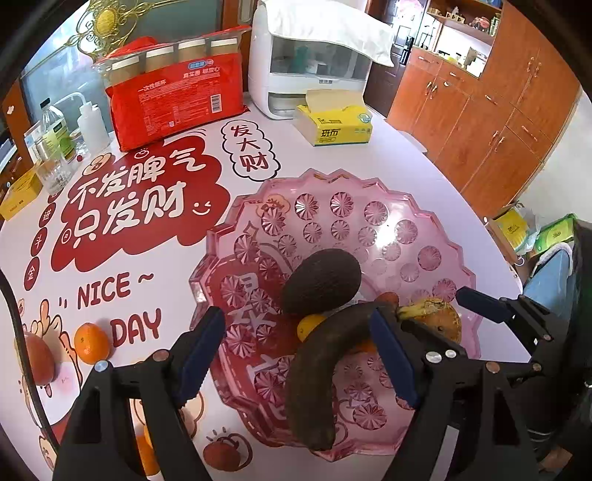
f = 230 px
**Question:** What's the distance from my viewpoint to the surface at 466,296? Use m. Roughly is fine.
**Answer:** approx. 0.16 m

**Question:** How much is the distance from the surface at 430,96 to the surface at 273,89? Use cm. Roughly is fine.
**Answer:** approx. 175 cm

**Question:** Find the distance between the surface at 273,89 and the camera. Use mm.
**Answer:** approx. 360 mm

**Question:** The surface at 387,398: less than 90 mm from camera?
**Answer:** no

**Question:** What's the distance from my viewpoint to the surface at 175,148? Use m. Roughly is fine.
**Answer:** approx. 0.35 m

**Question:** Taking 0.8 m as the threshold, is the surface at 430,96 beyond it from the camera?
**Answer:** yes

